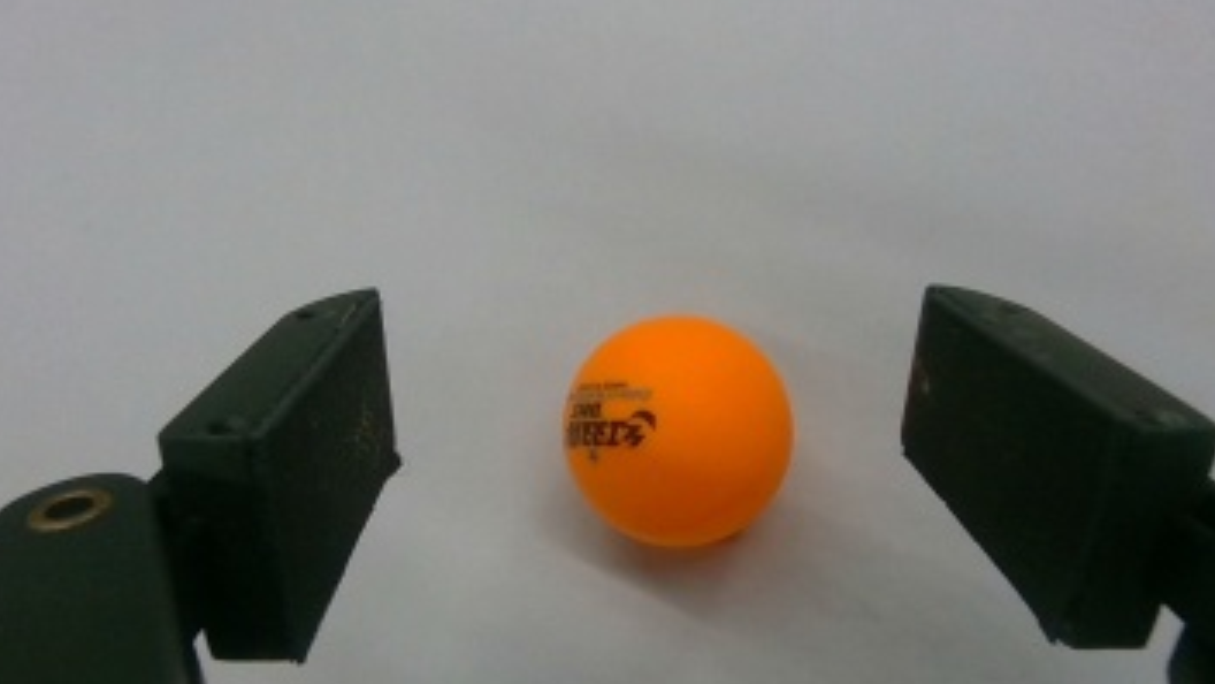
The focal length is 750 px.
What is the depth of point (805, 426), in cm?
15.0
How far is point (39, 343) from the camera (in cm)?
19.3
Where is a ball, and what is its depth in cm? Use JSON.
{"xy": [678, 433], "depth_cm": 11.3}
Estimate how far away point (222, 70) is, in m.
0.242
